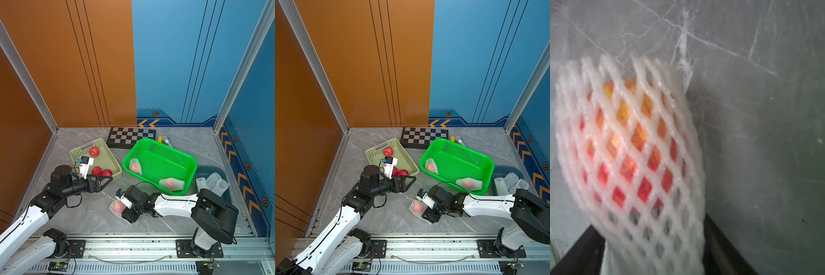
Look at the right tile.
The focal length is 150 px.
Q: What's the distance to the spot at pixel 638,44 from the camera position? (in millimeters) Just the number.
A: 119
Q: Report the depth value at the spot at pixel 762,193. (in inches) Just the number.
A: 4.4
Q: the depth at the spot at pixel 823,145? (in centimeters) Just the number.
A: 11.5
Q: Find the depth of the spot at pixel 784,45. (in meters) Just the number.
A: 0.119
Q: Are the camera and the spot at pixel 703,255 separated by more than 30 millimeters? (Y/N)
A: Y
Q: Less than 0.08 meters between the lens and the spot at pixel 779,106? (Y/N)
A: N
